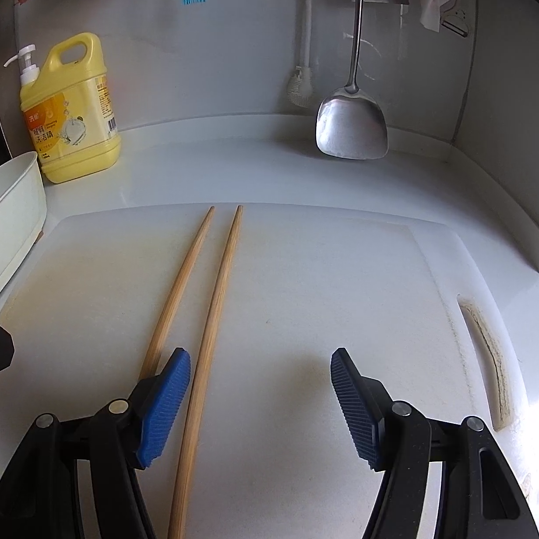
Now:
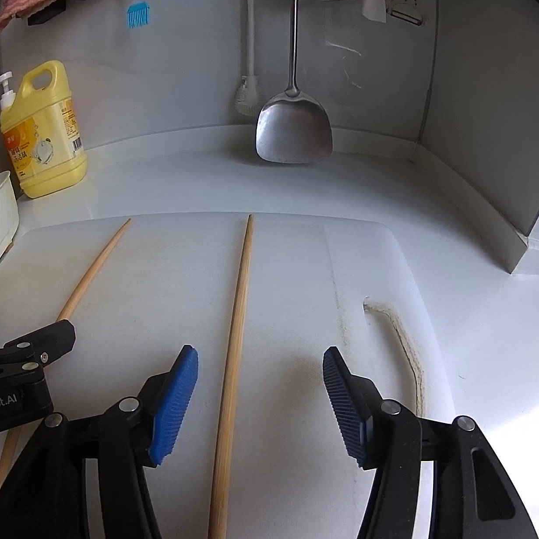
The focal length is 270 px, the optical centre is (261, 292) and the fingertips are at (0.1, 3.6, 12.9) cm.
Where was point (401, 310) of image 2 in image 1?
[480, 305]
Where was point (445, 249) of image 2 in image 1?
[492, 251]
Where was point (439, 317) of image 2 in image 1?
[503, 313]
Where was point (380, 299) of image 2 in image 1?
[466, 296]
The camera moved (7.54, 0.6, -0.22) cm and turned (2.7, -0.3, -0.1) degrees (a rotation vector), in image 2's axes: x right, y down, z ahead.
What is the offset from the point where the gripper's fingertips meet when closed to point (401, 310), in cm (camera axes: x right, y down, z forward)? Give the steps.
In image 1: (480, 305)
Lens distortion: too large to triangulate
Depth by eye ≈ 14.9 cm
Right of the camera ≈ 8.6 cm
Down from the camera ≈ 1.1 cm
From the fingertips = (right, down, depth) - fingertips = (8.6, 1.1, 14.9) - (0.1, 3.6, 12.9) = (8.5, -2.5, 2.0) cm
Would closing now pinch that exact spot? no
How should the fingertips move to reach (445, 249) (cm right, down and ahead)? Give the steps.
In image 1: (492, 251)
Lens distortion: too large to triangulate
Depth by eye ≈ 20.6 cm
Right of the camera ≈ 17.1 cm
Down from the camera ≈ -4.0 cm
From the fingertips = (right, down, depth) - fingertips = (17.1, -4.0, 20.6) - (0.1, 3.6, 12.9) = (17.0, -7.6, 7.7) cm
Would closing now pinch that exact spot? no
